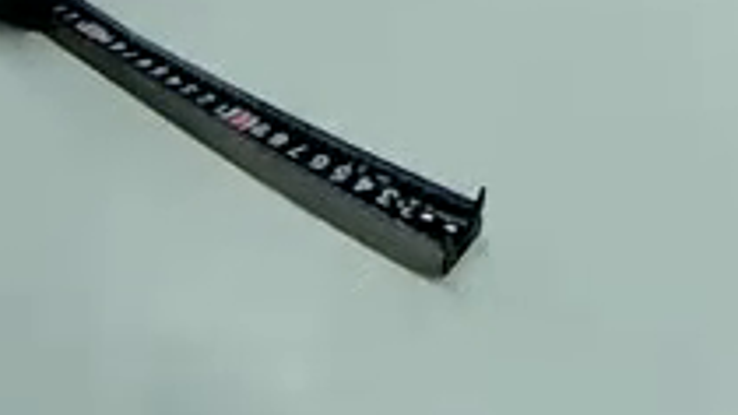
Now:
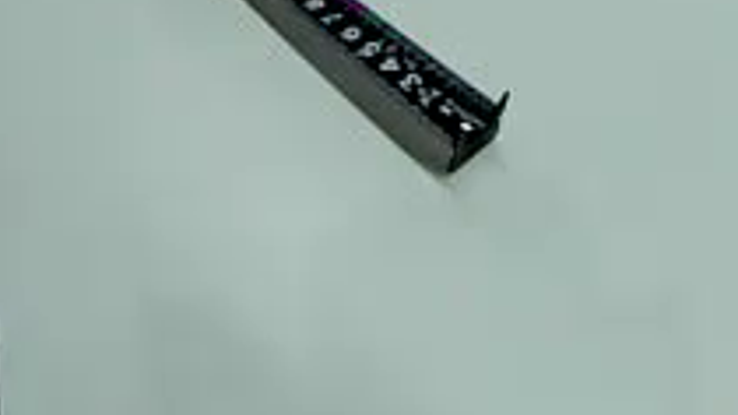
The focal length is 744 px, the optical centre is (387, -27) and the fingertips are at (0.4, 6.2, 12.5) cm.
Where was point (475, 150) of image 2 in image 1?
[463, 249]
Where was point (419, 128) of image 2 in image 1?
[406, 239]
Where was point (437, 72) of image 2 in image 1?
[411, 182]
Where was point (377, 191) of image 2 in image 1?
[370, 301]
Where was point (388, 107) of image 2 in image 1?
[371, 225]
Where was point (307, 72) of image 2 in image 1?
[282, 204]
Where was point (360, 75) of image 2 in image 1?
[336, 200]
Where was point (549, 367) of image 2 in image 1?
out of view
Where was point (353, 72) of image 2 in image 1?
[329, 198]
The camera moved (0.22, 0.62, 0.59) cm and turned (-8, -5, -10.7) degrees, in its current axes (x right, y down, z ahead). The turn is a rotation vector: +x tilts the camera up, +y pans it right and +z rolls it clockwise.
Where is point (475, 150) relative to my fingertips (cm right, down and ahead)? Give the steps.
In image 1: (463, 249)
Lens distortion: too large to triangulate
Estimated depth ~ 24.5 cm
Right of the camera ~ 3.0 cm
Down from the camera ~ 6.0 cm
From the fingertips = (right, down, depth) - fingertips = (3.0, 6.0, 24.5) - (0.4, 6.2, 12.5) = (2.6, -0.2, 12.0) cm
Between the fingers? no
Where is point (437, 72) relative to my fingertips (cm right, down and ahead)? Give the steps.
In image 1: (411, 182)
Lens distortion: too large to triangulate
Estimated depth ~ 25.5 cm
Right of the camera = (x - centre x) * depth / focal length = (437 - 387) * 25.5 / 744 = 1.7 cm
Down from the camera = (y - centre y) * depth / focal length = (72 - (-27)) * 25.5 / 744 = 3.4 cm
From the fingertips = (right, down, depth) - fingertips = (1.7, 3.4, 25.5) - (0.4, 6.2, 12.5) = (1.3, -2.8, 13.0) cm
Between the fingers? no
